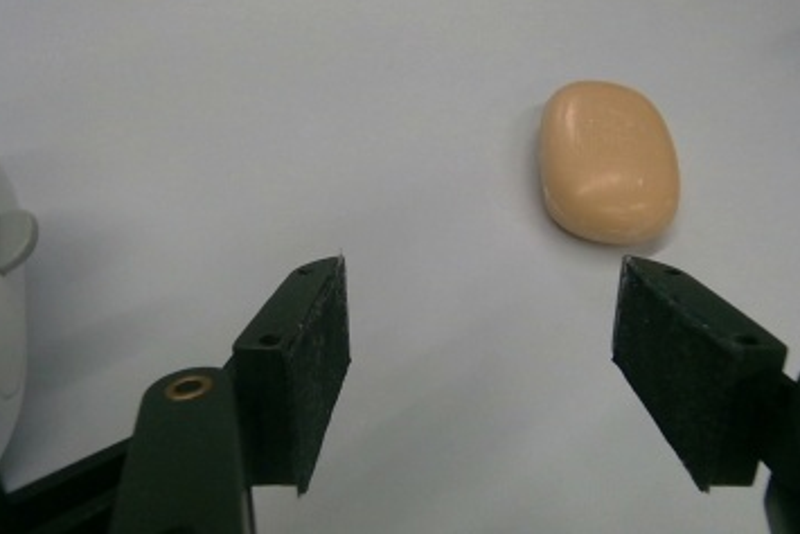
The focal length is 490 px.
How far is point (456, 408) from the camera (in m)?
0.156
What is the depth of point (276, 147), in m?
0.219
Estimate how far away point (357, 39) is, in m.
0.275
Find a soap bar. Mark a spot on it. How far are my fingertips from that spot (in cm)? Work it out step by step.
Where the fingertips would meet: pixel (472, 296), depth ≈ 11.4 cm
Soap bar: pixel (609, 161), depth ≈ 19.5 cm
Forward = object depth − fingertip depth = 19.5 − 11.4 = 8.1 cm
Right of the fingertips ≈ 6.2 cm
Down from the fingertips ≈ -4.9 cm
Total distance = √(forward² + right² + down²) = √(8.1² + 6.2² + (-4.9)²) = 11.3 cm
